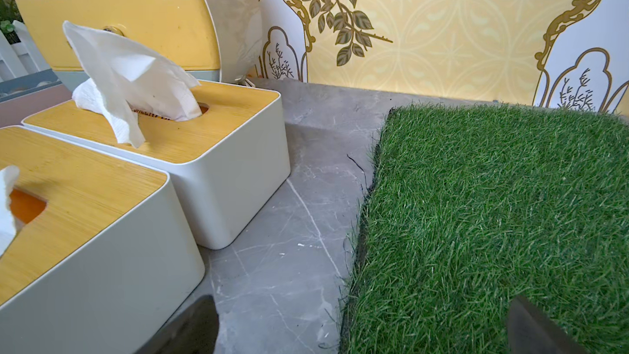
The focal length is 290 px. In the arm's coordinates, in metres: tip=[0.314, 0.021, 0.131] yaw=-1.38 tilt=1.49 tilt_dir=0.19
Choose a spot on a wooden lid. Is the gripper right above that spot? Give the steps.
Wooden lid: at (91, 186)
Spot straight below the gripper: below the image
Offset right in the image ≈ -0.182 m
Offset up in the image ≈ 0.100 m
Image right, in the arm's axes = (cos(yaw), sin(yaw)) = (cos(-1.38), sin(-1.38)) = (0.190, -0.982)
Image up, in the arm's axes = (-sin(yaw), cos(yaw)) = (0.982, 0.190)
Move = offset right * image right + offset up * image up = -0.182 * (0.190, -0.982) + 0.100 * (0.982, 0.190) = (0.064, 0.198) m
New position = tip + move = (0.314, 0.021) + (0.064, 0.198) = (0.378, 0.219) m
Length of the move = sqrt(0.064^2 + 0.198^2) = 0.208 m
Lined up (within 0.02 m)? 0.208 >= 0.02, so no
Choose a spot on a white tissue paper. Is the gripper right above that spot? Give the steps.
White tissue paper: at (134, 79)
Spot straight below the gripper: below the image
Offset right in the image ≈ -0.169 m
Offset up in the image ≈ 0.155 m
Image right, in the arm's axes = (cos(yaw), sin(yaw)) = (cos(-1.38), sin(-1.38)) = (0.190, -0.982)
Image up, in the arm's axes = (-sin(yaw), cos(yaw)) = (0.982, 0.190)
Move = offset right * image right + offset up * image up = -0.169 * (0.190, -0.982) + 0.155 * (0.982, 0.190) = (0.120, 0.195) m
New position = tip + move = (0.314, 0.021) + (0.120, 0.195) = (0.434, 0.216) m
Length of the move = sqrt(0.120^2 + 0.195^2) = 0.229 m
Lined up (within 0.02 m)? 0.229 >= 0.02, so no
